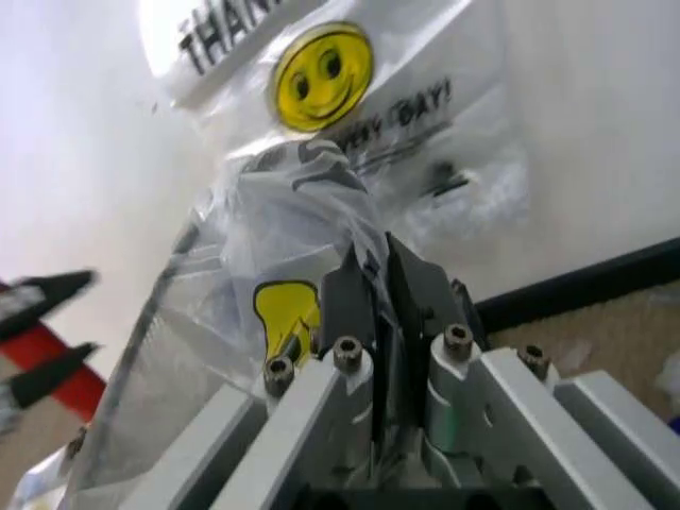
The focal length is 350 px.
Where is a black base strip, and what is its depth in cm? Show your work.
Pixel: (652, 266)
Opposite edges: (577, 270), (588, 305)
Size in the image = √((588 - 577)² + (305 - 270)²) = 37 px
Physical size ≈ 4.7 cm
Depth = focal length · physical size / size in the image = 350 · 4.7 / 37 = 44.5 cm
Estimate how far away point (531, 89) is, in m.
0.362
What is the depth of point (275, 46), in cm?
32.8
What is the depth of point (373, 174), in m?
0.366
